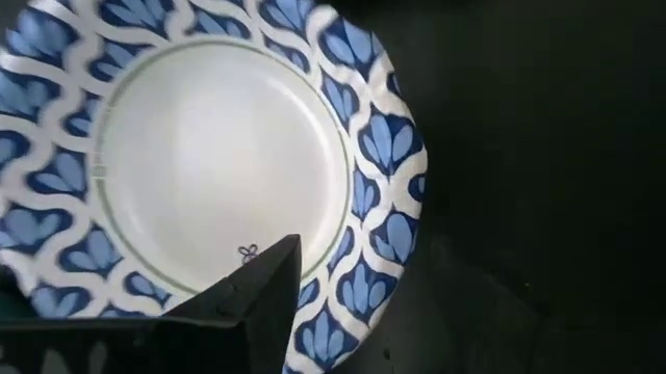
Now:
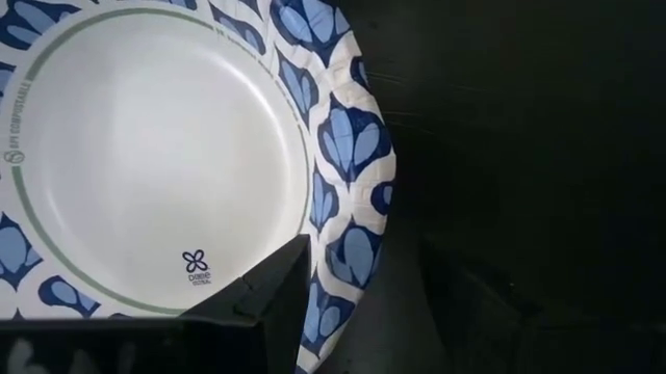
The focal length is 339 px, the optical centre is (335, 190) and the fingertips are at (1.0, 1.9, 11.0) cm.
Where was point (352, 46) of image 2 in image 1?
[387, 63]
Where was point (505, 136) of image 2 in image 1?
[525, 130]
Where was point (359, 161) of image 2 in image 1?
[397, 158]
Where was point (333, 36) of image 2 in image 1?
[371, 57]
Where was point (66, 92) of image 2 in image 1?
[140, 116]
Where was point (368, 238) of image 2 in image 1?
[406, 222]
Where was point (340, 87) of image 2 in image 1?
[379, 98]
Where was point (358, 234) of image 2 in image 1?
[398, 218]
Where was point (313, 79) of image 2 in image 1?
[355, 92]
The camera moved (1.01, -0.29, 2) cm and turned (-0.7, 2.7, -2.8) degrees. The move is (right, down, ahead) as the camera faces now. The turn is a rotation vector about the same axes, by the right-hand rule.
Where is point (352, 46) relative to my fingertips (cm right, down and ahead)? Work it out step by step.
Same point in image 1: (387, 63)
Lens distortion: small
Without the rotation = (387, 63) rotated by (0.7, -2.7, 2.8) degrees = (377, 61)
Parallax in x = 377 − 352 = 25 px
Pixels from centre = 377 − 335 = 42 px
Depth = (focal length × move right − pixels from centre × move ahead) / parallax = (339 × 1.01 − 42 × 2) / 25 = (342.39 − 84) / 25 = 258.39 / 25 = 10.3 cm
Right of the camera = (x − centre x) × depth / focal length = (352 − 335) × 10.3 / 339 = 0.5 cm
Down from the camera = (y − centre y) × depth / focal length = (46 − 190) × 10.3 / 339 = -4.4 cm
From the fingertips = (right, down, depth) − fingertips = (0.5, -4.4, 10.3) − (1.0, 1.9, 11.0) = (-0.5, -6.3, -0.7) cm
Would the fingertips close on that exact spot? no
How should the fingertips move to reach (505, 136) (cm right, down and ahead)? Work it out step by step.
Same point in image 1: (525, 130)
Lens distortion: small
Without the rotation = (525, 130) rotated by (0.7, -2.7, 2.8) degrees = (508, 136)
Parallax in x = 508 − 505 = 3 px, too small to triangulate
Estimated depth ≈ 12.7 cm
Right of the camera = (x − centre x) × depth / focal length = (505 − 335) × 12.7 / 339 = 6.4 cm
Down from the camera = (y − centre y) × depth / focal length = (136 − 190) × 12.7 / 339 = -2.0 cm
From the fingertips = (right, down, depth) − fingertips = (6.4, -2.0, 12.7) − (1.0, 1.9, 11.0) = (5.4, -3.9, 1.7) cm
Would the fingertips close on that exact spot? no
